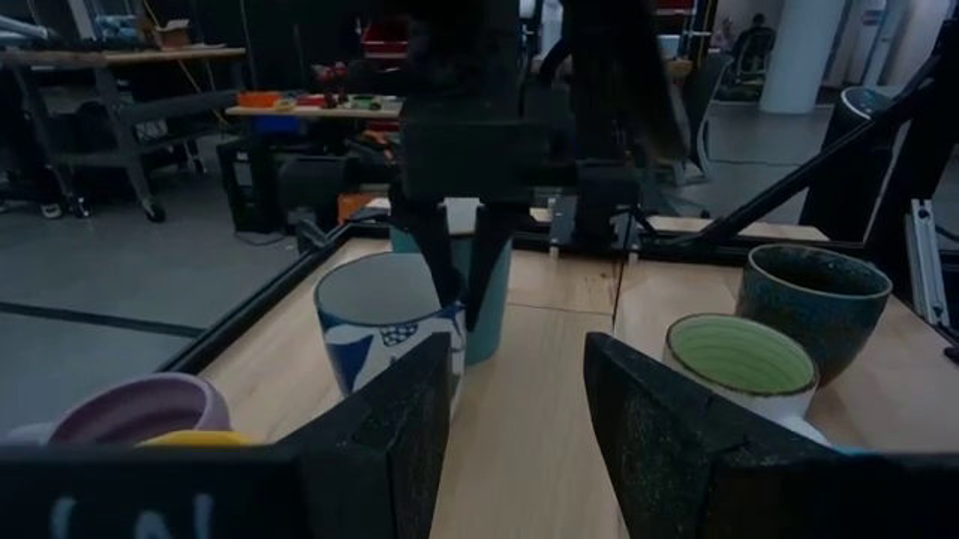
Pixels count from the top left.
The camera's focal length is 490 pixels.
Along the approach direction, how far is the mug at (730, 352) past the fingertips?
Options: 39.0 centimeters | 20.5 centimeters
20.5 centimeters
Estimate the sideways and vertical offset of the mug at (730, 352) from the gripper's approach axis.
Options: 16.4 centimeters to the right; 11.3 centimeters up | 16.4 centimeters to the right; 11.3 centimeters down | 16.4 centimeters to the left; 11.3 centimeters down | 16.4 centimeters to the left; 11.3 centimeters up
16.4 centimeters to the right; 11.3 centimeters down
